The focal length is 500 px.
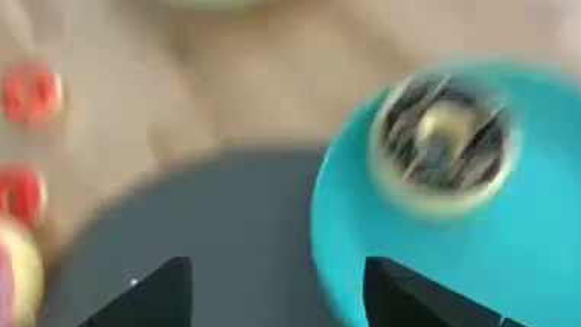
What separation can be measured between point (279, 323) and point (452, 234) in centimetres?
11.9

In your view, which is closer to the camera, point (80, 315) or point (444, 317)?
point (444, 317)

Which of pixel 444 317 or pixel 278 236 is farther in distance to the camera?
pixel 278 236

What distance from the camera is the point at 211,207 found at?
0.334 meters

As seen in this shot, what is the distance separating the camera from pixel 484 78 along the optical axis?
320 millimetres

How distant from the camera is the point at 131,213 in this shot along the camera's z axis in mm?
338

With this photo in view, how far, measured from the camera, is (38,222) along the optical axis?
340 mm

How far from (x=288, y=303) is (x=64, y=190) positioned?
0.183 m

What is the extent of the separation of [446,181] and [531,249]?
0.070 meters

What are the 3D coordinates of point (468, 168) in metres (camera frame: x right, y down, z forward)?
(0.100, 0.004, 0.293)

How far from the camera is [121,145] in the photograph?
0.357m

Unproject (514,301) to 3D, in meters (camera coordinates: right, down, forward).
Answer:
(0.129, 0.081, 0.296)

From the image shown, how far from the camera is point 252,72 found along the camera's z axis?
1.205ft

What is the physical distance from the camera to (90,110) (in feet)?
1.213

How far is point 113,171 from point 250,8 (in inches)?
6.36

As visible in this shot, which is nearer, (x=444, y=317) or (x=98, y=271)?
(x=444, y=317)

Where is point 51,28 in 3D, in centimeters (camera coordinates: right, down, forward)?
(-19.9, -11.2, 40.0)

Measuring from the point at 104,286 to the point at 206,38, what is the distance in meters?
0.197

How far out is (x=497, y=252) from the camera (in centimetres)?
30.8

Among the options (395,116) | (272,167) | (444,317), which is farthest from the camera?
(272,167)

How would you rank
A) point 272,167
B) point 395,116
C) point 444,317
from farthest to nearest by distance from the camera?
point 272,167 > point 395,116 > point 444,317

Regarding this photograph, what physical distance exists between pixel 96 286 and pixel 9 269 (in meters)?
0.057

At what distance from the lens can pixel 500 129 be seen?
0.980 feet
